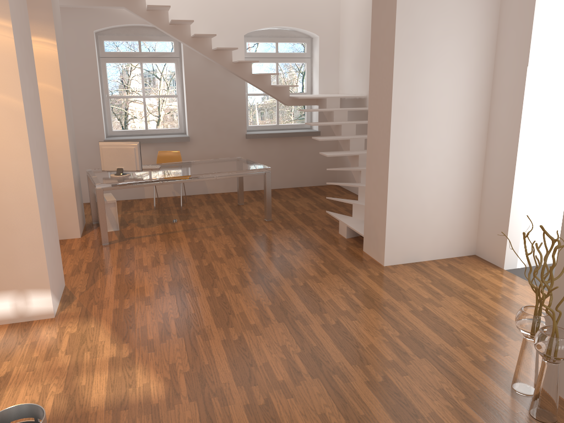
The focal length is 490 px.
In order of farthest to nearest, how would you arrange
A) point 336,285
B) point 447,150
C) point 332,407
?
point 447,150 → point 336,285 → point 332,407

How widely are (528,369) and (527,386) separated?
0.35ft

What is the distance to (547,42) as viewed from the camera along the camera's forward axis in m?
4.46

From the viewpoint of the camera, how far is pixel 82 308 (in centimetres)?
424

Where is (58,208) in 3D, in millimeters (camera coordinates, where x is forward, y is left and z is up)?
(5975, 2732, 37)

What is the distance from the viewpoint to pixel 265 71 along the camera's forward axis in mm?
10271

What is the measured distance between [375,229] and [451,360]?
6.61 feet

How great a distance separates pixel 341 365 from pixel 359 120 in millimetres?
5314

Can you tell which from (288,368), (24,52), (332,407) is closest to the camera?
(332,407)

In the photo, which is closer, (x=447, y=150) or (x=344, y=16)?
(x=447, y=150)

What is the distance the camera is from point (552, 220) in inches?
198

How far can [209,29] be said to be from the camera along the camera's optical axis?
777 cm

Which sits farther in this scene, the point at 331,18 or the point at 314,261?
the point at 331,18

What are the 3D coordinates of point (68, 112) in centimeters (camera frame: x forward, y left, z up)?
(597, 262, 121)

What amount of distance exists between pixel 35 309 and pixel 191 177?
103 inches

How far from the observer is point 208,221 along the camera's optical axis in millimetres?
6801

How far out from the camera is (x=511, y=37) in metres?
4.63

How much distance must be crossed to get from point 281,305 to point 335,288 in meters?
0.61

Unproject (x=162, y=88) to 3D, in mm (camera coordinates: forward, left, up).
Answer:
(9766, 2395, 2461)

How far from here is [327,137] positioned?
22.4 feet

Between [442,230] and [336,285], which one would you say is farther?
[442,230]

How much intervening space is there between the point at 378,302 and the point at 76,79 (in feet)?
18.9

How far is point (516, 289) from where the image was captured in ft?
14.8
